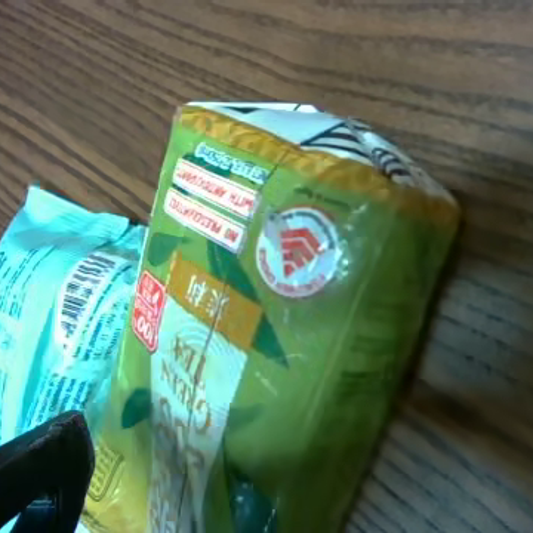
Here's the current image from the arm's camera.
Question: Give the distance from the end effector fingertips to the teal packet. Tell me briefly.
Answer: Estimated at 8.5 cm.

